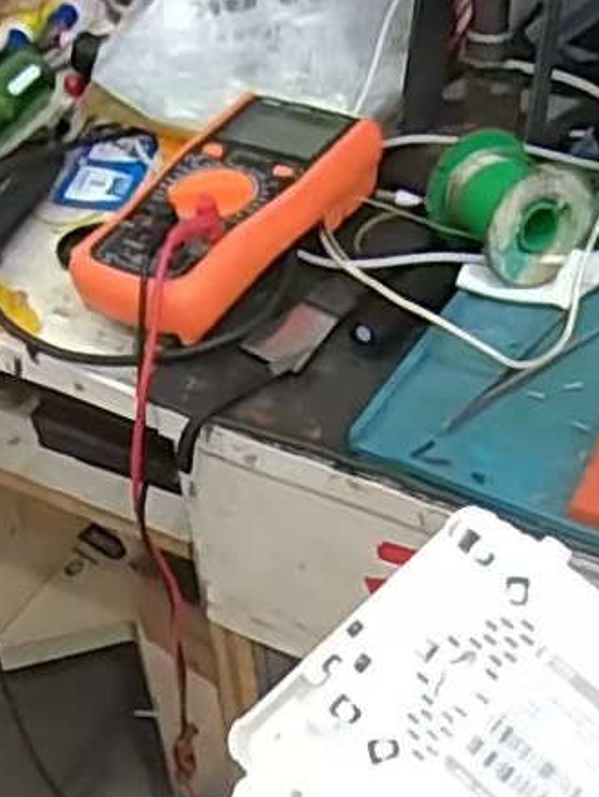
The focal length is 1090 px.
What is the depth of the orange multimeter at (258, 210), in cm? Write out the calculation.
Edges: (105, 318), (353, 116)
True size ≈ 16.9 cm
Size in pixels = √((353 − 105)² + (318 − 116)²) = 320 px
Depth = focal length × true size / size in pixels = 1090 × 16.9 / 320 = 57.6 cm
